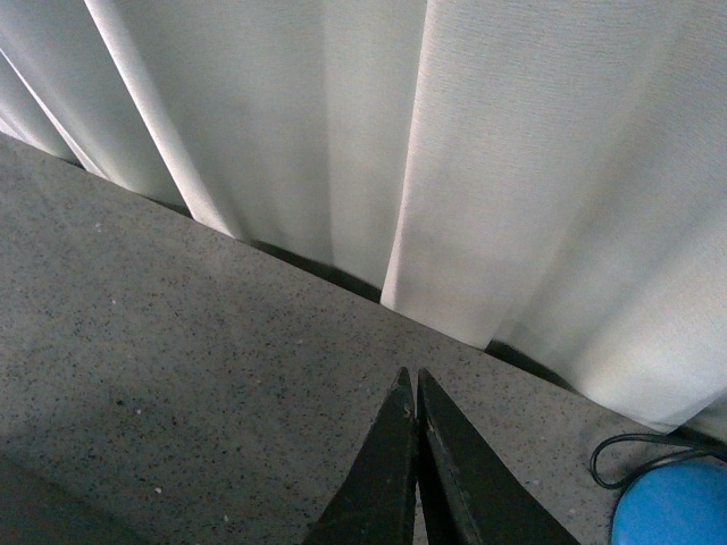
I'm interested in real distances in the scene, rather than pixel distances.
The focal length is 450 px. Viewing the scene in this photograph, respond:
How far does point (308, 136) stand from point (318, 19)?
0.087m

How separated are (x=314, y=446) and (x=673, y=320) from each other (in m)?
0.233

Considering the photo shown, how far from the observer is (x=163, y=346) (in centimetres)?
34.5

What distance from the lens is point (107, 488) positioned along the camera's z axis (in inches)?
11.34

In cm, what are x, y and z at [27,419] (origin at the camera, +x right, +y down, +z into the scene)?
(-23.3, 9.8, 31.0)

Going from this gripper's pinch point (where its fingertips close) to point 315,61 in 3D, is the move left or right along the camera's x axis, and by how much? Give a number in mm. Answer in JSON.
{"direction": "left", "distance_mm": 38}

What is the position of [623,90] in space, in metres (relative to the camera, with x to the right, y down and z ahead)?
(0.104, -0.076, 0.181)

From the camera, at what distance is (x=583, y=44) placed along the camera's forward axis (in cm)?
15.9

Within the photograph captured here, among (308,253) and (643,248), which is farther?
(308,253)

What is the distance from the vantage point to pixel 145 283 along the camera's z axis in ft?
1.236

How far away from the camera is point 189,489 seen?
290mm

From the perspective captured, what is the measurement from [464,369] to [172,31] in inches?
11.64

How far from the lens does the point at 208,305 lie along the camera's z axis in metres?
0.366

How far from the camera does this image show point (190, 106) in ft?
0.998

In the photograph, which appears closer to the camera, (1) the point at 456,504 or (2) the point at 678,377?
(1) the point at 456,504

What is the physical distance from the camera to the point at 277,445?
307mm

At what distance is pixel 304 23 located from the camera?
255mm

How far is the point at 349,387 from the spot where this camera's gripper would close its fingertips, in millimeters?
240

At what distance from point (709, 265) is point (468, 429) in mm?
210

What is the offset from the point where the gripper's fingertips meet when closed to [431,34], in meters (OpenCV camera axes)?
(0.018, -0.116, 0.071)

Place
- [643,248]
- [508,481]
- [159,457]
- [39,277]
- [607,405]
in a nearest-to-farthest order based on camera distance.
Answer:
[508,481] < [643,248] < [159,457] < [607,405] < [39,277]

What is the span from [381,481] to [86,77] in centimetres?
37.6

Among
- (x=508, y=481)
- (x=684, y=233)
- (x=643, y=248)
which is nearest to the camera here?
(x=508, y=481)

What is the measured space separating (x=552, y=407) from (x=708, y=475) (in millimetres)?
98

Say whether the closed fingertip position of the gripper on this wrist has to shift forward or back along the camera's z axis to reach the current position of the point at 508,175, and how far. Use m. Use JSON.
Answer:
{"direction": "forward", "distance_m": 0.112}

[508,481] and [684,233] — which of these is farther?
[684,233]

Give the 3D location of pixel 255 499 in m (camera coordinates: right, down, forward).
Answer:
(-0.070, 0.142, 0.289)
